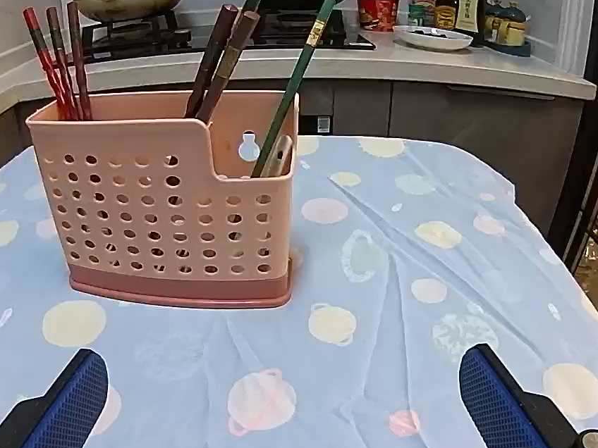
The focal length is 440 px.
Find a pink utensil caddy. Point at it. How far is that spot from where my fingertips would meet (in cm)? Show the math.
Where the fingertips would meet: at (288, 353), depth ≈ 12.9 cm
Pink utensil caddy: at (159, 211), depth ≈ 28.1 cm
Forward = object depth - fingertip depth = 28.1 - 12.9 = 15.2 cm
Right of the fingertips ≈ -8.4 cm
Down from the fingertips ≈ -5.0 cm
Straight-line distance = √(forward² + right² + down²) = √(15.2² + (-8.4)² + (-5.0)²) = 18.1 cm
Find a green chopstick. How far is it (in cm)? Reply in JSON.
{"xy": [326, 4], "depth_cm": 27.2}
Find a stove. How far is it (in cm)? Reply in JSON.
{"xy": [150, 36], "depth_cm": 99.9}
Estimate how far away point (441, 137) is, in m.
0.90
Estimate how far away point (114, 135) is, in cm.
25.0
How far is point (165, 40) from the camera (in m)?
0.98
